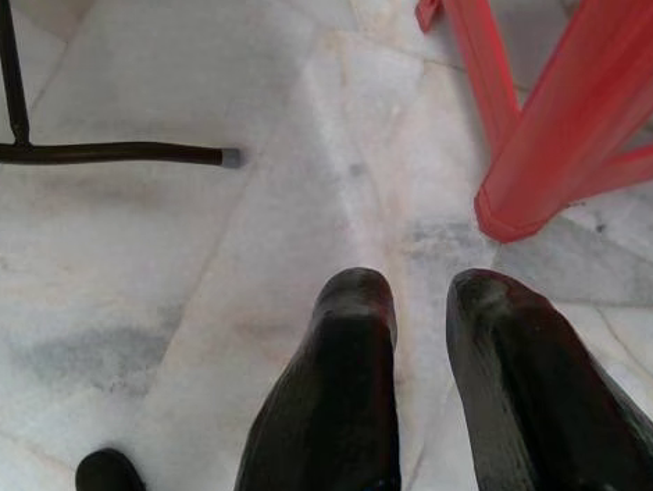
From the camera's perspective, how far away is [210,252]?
0.710 meters

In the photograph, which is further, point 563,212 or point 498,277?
point 563,212

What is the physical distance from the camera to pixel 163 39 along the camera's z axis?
790 mm

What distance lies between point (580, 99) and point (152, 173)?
1.762ft

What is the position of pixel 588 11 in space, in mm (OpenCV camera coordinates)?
(174, -155, 367)

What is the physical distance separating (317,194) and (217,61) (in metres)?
0.239

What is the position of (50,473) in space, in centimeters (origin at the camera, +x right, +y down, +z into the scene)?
(-32.9, 27.2, 66.9)

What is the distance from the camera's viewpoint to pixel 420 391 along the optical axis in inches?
25.63

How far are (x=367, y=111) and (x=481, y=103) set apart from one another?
0.176 m

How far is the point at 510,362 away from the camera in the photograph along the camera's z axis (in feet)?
0.229

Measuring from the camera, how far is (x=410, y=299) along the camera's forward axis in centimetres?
67.3

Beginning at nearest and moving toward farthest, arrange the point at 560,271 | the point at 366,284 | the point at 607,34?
1. the point at 366,284
2. the point at 607,34
3. the point at 560,271

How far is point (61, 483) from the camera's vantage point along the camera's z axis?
66.5cm

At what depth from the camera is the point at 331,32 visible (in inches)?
29.84

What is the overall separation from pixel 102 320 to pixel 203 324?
0.131m

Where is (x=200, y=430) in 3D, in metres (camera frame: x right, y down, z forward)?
(-0.148, 0.218, 0.662)

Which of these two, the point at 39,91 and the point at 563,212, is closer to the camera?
the point at 563,212

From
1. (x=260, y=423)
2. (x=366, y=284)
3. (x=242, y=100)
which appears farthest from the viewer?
(x=242, y=100)

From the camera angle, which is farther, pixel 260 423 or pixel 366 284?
pixel 366 284

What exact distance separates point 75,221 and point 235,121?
247 mm

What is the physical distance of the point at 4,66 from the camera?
633mm

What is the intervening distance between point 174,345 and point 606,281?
0.527 meters

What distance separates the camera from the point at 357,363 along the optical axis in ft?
0.219
